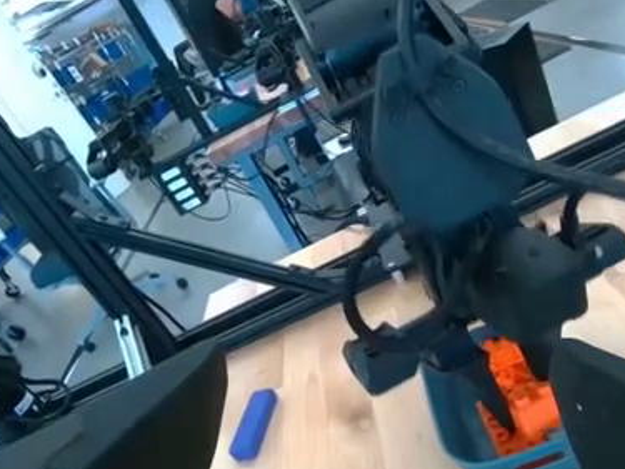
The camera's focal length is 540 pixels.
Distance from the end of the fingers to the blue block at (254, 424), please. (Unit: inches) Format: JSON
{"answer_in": 17.3}

